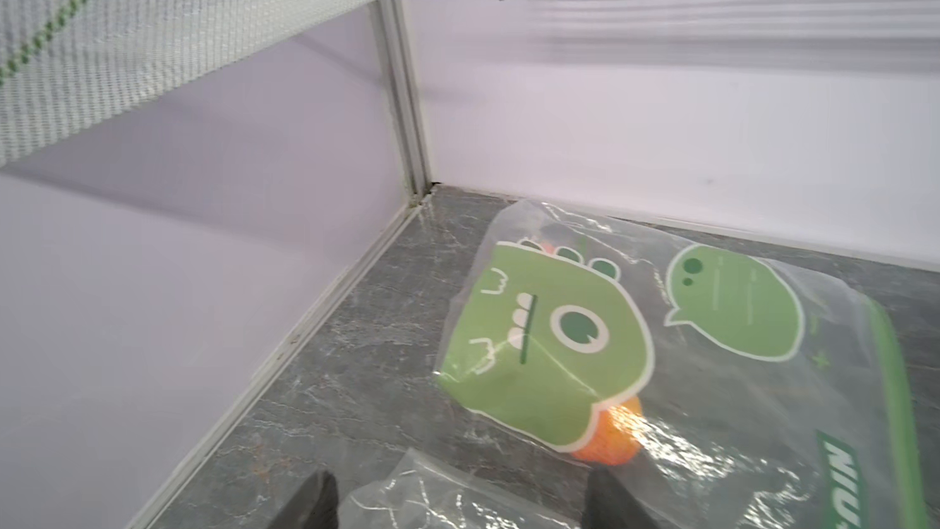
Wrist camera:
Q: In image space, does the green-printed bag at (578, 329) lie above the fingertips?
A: yes
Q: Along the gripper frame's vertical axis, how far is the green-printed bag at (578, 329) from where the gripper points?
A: 11.0 cm down
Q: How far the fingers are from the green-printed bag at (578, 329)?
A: 25.6 cm
